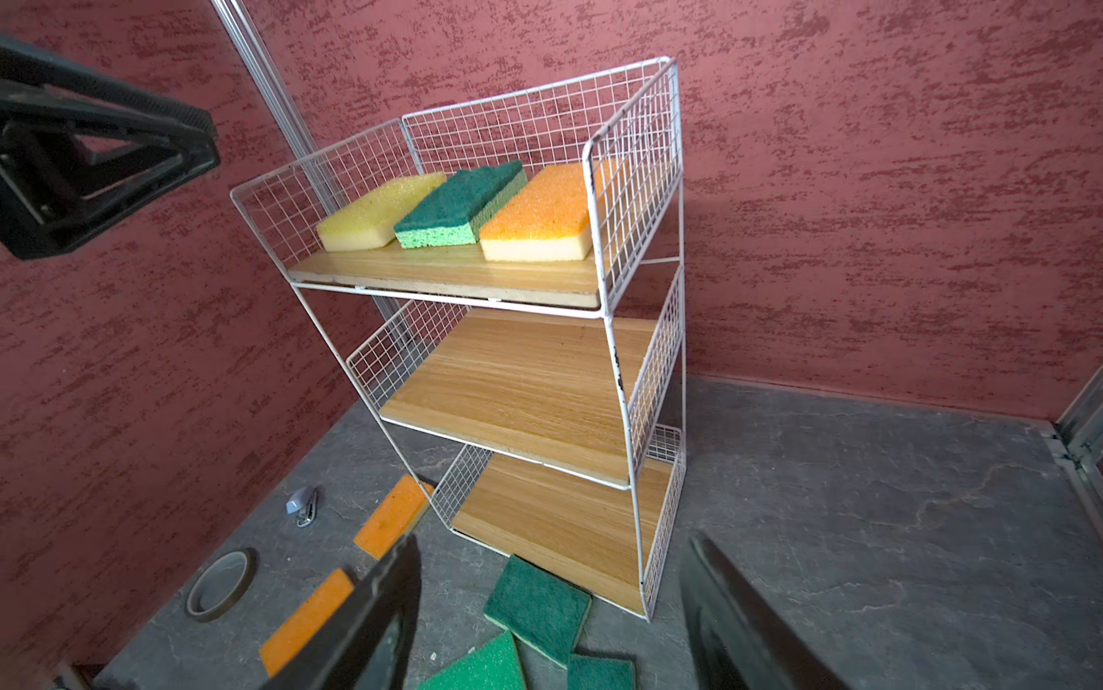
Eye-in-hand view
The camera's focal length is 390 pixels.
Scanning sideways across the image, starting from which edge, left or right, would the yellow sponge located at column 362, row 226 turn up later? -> right
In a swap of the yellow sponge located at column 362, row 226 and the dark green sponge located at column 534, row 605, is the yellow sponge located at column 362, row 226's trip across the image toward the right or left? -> right
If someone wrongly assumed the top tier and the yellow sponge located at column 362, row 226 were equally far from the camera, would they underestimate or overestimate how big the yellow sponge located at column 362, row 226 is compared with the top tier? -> overestimate
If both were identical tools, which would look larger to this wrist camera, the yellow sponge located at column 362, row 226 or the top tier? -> the yellow sponge
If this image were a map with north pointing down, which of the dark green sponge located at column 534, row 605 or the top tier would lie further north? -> the dark green sponge
